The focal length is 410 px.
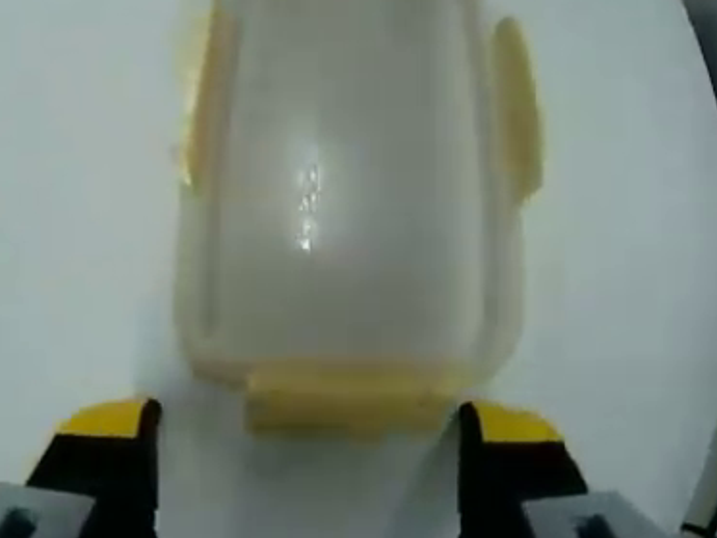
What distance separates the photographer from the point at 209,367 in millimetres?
123

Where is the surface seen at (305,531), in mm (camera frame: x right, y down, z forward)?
(-16, 95, 124)

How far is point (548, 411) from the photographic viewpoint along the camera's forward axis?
13.6 cm

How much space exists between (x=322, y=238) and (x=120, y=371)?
84mm

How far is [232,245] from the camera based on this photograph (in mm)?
126

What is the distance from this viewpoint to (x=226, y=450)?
12.2cm

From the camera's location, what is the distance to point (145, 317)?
0.12 m

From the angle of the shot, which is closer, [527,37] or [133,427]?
[133,427]

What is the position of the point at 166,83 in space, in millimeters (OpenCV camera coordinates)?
(-70, -67, 125)

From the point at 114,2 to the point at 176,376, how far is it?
0.16 meters

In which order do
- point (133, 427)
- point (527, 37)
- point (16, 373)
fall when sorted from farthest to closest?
point (527, 37)
point (16, 373)
point (133, 427)

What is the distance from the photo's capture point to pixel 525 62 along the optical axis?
5.62 inches

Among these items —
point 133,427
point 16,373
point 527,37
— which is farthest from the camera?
point 527,37

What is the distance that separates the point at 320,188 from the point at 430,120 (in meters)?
0.05

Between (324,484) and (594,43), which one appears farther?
(594,43)

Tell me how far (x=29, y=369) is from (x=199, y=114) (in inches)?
4.65

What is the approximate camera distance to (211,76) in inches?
5.01

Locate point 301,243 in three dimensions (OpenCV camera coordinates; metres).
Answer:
(-0.018, -0.008, 0.128)

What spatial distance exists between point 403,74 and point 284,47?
0.149 ft

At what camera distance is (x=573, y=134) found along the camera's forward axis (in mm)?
144

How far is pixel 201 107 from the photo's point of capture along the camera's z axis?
0.414ft

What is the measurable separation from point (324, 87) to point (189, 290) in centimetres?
8.3
